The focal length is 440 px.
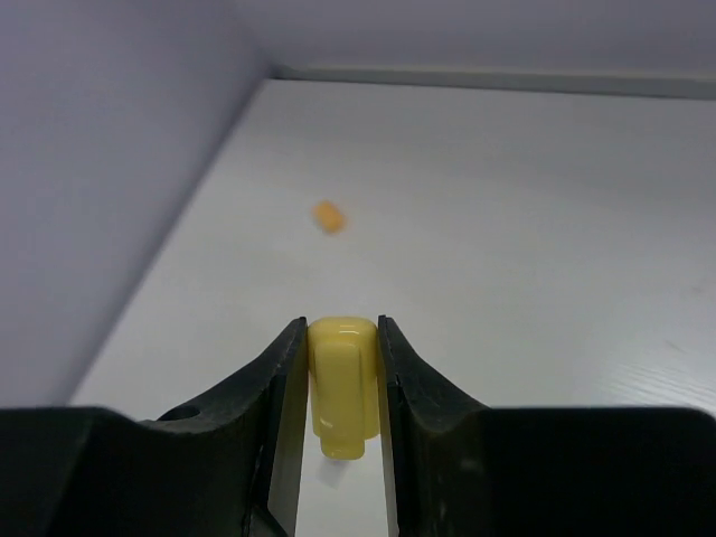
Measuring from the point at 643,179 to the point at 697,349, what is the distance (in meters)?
0.161

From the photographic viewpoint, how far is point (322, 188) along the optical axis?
567 millimetres

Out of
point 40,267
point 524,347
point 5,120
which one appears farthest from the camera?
point 40,267

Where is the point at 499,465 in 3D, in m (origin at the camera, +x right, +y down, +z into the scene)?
(0.010, 0.014, 0.032)

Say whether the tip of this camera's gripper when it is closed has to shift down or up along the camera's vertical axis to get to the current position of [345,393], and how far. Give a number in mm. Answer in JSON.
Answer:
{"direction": "down", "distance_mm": 19}

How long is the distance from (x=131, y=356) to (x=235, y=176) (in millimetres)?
289

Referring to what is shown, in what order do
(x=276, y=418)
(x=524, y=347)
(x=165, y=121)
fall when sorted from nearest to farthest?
(x=276, y=418)
(x=524, y=347)
(x=165, y=121)

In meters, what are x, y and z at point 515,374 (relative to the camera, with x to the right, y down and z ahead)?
(0.134, 0.088, 0.381)

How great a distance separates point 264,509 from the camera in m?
0.075

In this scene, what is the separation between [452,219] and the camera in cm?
47.0

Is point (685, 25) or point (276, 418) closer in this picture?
point (276, 418)

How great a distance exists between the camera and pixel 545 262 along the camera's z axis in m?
0.410

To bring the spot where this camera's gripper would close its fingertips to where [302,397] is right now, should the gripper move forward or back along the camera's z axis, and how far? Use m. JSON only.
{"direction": "back", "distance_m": 0.031}

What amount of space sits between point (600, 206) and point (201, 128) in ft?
1.913

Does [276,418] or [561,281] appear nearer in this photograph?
[276,418]

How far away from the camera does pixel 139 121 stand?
620 mm

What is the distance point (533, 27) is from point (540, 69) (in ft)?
0.187

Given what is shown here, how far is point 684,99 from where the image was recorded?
425 millimetres

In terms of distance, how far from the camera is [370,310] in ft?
1.526

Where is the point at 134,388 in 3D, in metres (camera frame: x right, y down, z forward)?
(-0.288, 0.149, 0.561)

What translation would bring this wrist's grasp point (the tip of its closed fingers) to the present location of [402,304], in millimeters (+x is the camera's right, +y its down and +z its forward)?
(48, 14, 303)

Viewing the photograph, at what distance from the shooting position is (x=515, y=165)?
467 millimetres

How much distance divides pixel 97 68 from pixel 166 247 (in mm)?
247

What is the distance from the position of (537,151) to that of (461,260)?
0.143 meters

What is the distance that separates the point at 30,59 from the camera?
504 millimetres

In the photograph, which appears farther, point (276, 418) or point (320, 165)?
point (320, 165)

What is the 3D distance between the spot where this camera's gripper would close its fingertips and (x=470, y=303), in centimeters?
29.6
